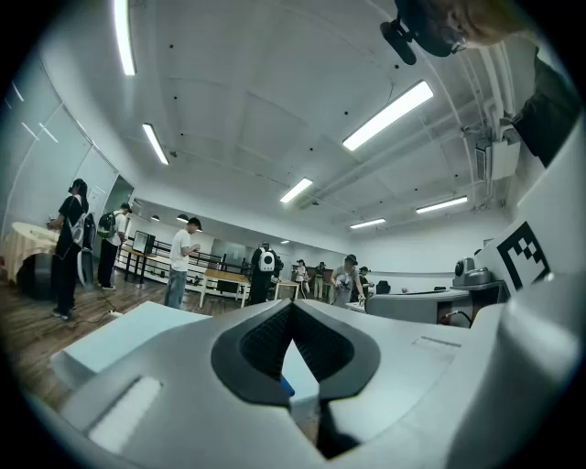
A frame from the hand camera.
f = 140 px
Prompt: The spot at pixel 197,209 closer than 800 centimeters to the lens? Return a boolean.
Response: true

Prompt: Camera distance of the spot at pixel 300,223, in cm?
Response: 500.5

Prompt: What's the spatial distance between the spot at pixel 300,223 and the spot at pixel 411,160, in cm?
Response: 376.2

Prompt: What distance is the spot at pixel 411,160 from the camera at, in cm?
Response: 208.0

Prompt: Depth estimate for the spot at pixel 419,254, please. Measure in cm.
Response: 344.7

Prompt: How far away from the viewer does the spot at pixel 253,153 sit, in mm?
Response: 3012

